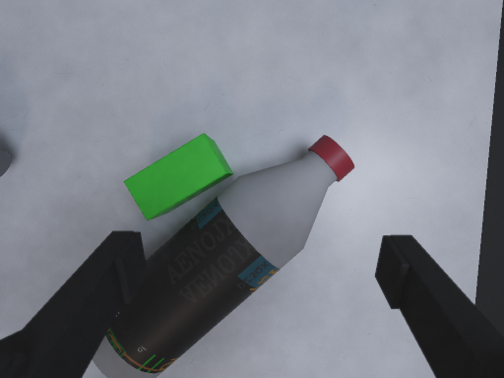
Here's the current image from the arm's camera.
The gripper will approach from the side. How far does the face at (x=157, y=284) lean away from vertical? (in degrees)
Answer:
61
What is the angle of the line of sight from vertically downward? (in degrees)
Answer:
3
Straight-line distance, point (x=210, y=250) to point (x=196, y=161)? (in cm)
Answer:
6
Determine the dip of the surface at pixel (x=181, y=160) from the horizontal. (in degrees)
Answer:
0
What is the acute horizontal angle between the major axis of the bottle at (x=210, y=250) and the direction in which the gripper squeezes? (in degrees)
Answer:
42
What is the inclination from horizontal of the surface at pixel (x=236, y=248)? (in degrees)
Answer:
1
